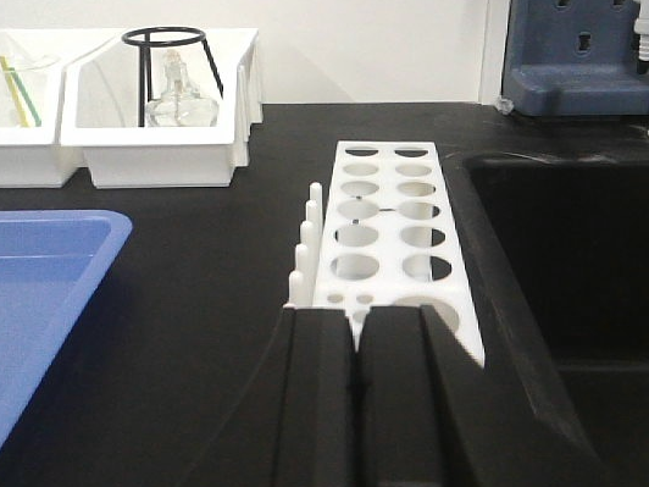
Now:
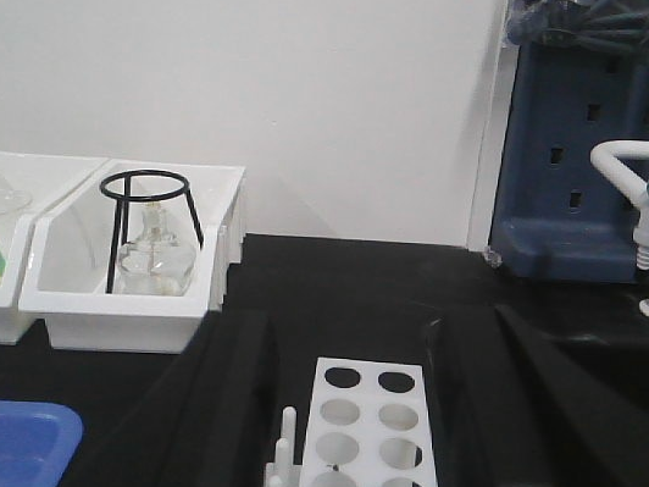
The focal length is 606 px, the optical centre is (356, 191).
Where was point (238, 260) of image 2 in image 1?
[259, 120]
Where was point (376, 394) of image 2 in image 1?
[393, 158]
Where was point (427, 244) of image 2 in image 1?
[440, 102]
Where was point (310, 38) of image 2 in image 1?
out of view
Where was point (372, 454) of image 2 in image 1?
[391, 190]
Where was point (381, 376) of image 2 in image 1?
[397, 150]
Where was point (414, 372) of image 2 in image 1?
[427, 146]
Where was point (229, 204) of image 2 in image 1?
[246, 53]
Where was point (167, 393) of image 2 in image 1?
on the gripper
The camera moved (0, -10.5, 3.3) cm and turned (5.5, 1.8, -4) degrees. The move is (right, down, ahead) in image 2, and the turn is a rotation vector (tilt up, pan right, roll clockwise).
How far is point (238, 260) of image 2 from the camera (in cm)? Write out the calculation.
Match in image 1: (259, 120)
Lens distortion: small
Corrected for the turn = (259, 120) rotated by (-5.5, -1.8, 4) degrees = (243, 171)
Parallax in y = 171 - 260 = -89 px
Pixels from centre = 171 - 191 = -20 px
Depth = (focal length * move down - pixels from centre * move ahead) / parallax = (606 * (-10.5) - (-20) * 3.3) / (-89) = (-6363 - (-66)) / (-89) = -6297 / (-89) = 70.8 cm
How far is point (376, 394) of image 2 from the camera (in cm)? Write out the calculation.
Match in image 1: (393, 158)
Lens distortion: small
Corrected for the turn = (393, 158) rotated by (-5.5, -1.8, 4) degrees = (374, 218)
Parallax in y = 218 - 394 = -176 px
Pixels from centre = 218 - 191 = 27 px
Depth = (focal length * move down - pixels from centre * move ahead) / parallax = (606 * (-10.5) - 27 * 3.3) / (-176) = (-6363 - 89.1) / (-176) = -6452.1 / (-176) = 36.7 cm
